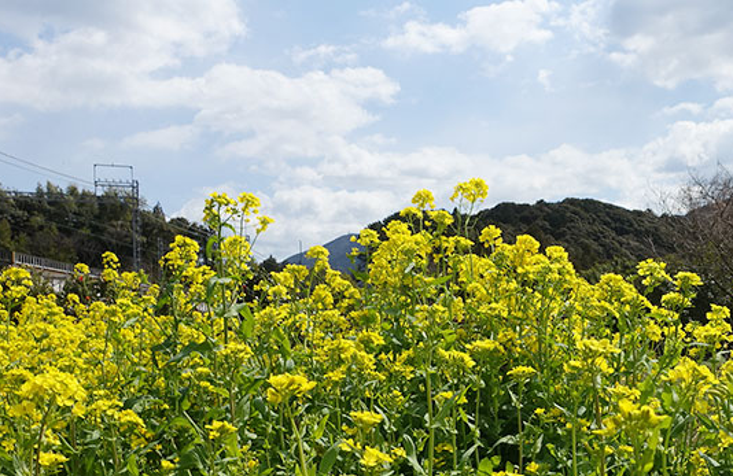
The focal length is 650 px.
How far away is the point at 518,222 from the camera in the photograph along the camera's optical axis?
25.5 metres

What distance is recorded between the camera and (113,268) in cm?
565

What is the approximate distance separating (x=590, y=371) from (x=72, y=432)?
2.62 meters

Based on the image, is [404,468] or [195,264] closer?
[404,468]

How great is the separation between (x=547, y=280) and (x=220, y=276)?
5.23 ft

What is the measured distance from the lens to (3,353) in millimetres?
2980

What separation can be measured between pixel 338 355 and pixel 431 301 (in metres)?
1.55

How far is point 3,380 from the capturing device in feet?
9.13

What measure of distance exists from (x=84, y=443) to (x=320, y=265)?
2.03 m

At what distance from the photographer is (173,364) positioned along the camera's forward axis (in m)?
3.34

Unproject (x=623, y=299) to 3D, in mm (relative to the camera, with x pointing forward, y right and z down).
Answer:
(2979, 1208, 291)

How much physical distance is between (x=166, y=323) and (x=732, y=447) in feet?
9.96

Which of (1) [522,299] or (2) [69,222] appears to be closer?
(1) [522,299]

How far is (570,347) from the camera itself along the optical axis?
2.88 meters

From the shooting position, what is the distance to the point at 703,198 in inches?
691

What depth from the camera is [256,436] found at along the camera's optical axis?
273 centimetres

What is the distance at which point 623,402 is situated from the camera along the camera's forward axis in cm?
146

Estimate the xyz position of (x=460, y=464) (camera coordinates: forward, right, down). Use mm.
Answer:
(2686, 390, 928)

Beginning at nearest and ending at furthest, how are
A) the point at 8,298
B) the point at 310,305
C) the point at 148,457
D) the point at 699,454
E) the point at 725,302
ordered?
1. the point at 699,454
2. the point at 148,457
3. the point at 310,305
4. the point at 8,298
5. the point at 725,302

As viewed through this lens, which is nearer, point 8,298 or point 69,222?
point 8,298

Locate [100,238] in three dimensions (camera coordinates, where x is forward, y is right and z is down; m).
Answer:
(69.29, -26.91, -0.05)

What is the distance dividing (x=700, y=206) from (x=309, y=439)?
17558 mm

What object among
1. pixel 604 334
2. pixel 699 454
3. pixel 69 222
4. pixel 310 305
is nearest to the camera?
pixel 699 454
